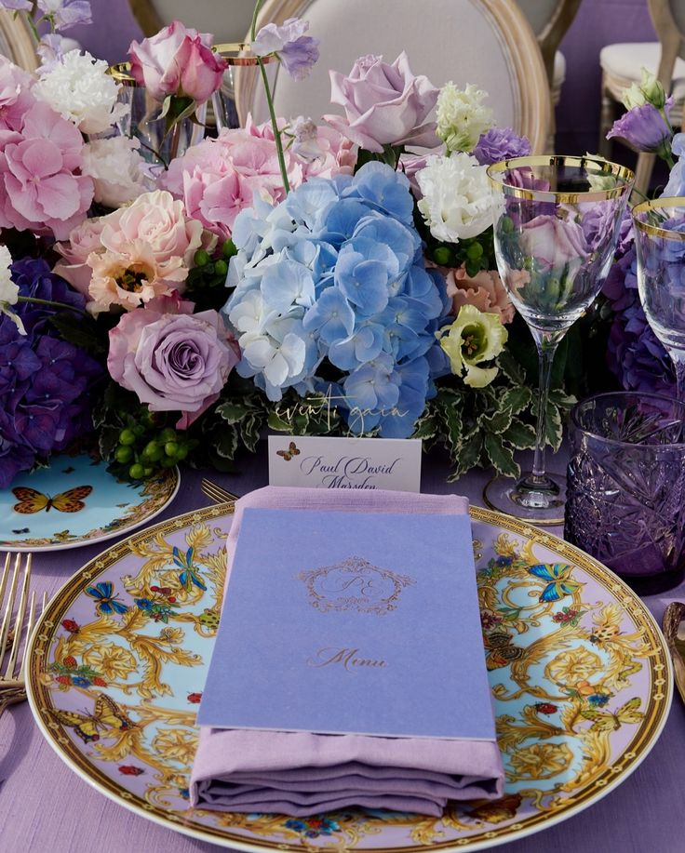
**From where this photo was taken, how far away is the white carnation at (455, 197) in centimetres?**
88.8 cm

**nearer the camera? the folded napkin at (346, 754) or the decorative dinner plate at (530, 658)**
The folded napkin

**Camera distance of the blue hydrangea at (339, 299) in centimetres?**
87.1 cm

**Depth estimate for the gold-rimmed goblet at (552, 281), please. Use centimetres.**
85.0 cm

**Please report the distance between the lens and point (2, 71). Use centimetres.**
92.9 cm

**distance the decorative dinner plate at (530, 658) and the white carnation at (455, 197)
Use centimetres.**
28.3 cm

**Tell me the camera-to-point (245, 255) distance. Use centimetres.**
90.3 cm

